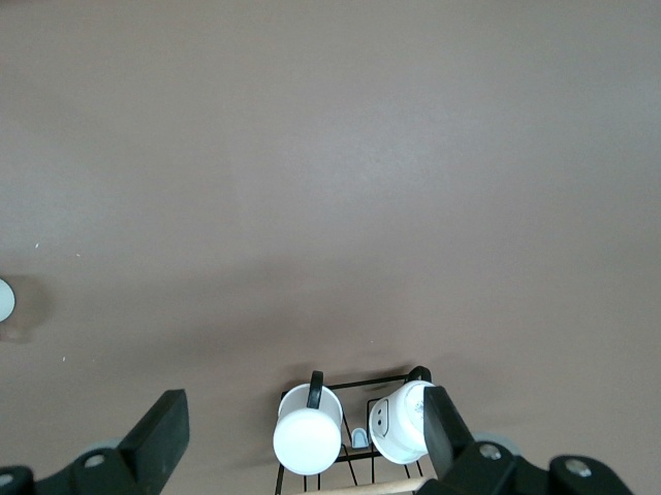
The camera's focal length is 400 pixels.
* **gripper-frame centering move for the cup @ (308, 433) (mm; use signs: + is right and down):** -19, 227
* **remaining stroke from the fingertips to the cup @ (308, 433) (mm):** 342
